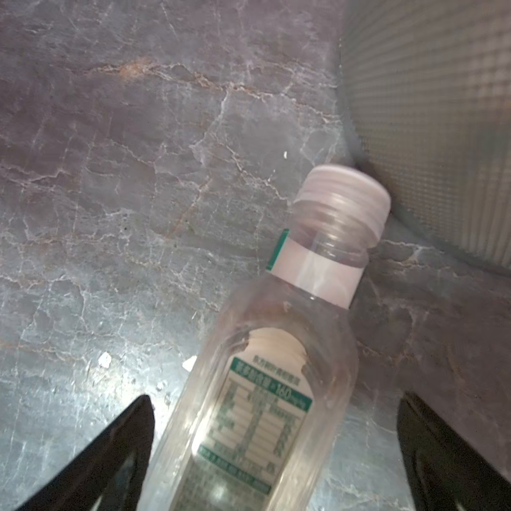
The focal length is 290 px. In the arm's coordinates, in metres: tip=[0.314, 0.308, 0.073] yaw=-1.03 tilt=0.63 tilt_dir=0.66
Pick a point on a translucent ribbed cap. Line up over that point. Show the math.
Translucent ribbed cap: pixel (344, 199)
Going straight down, the gripper lands at: (269, 412)
Offset right in the picture ≈ 0.029 m
Offset up in the picture ≈ 0.072 m
Picture right, in the arm's axes = (cos(yaw), sin(yaw)) = (cos(-1.03), sin(-1.03)) = (0.515, -0.857)
Picture up, in the arm's axes = (-sin(yaw), cos(yaw)) = (0.857, 0.515)
Move = offset right * picture right + offset up * picture up = 0.029 * (0.515, -0.857) + 0.072 * (0.857, 0.515) = (0.077, 0.012) m
New position = tip + move = (0.314, 0.308) + (0.077, 0.012) = (0.391, 0.320) m
Length of the move = sqrt(0.077^2 + 0.012^2) = 0.078 m
Already lined up (within 0.02 m)? 0.078 >= 0.02, so no
